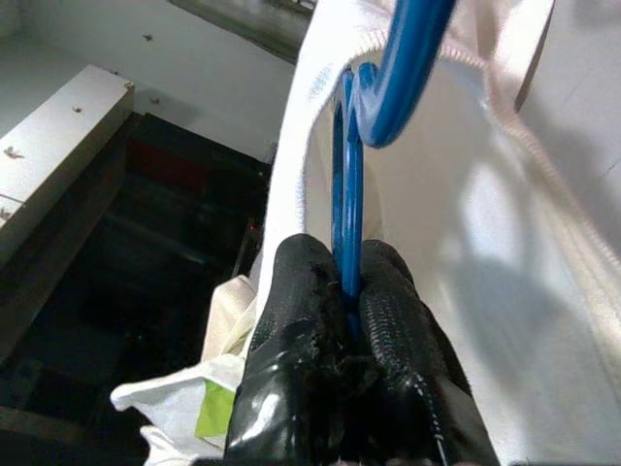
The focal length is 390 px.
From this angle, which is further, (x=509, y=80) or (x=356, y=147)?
(x=509, y=80)

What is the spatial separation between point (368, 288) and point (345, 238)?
0.034ft

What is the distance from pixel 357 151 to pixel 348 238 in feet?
0.05

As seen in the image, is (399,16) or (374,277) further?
(374,277)

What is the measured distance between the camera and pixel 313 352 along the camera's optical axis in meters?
0.06

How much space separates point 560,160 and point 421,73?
13.9 cm

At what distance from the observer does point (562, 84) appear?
0.587 ft

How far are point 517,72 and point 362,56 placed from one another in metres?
0.15

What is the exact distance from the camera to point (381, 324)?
0.07 m

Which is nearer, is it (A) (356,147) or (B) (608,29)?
(A) (356,147)

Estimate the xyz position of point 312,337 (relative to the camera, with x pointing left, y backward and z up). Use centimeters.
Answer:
(-0.1, -5.9, -1.6)

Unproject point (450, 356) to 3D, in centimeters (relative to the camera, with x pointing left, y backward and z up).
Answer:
(-2.3, -6.4, -2.0)

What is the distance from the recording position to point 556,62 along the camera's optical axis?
19.0cm

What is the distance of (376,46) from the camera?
102 mm

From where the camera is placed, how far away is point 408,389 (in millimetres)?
56

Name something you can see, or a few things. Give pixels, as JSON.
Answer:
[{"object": "blue hanger", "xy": [347, 195]}]

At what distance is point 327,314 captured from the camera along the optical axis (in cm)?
6.4

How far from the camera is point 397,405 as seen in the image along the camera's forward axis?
0.06 metres
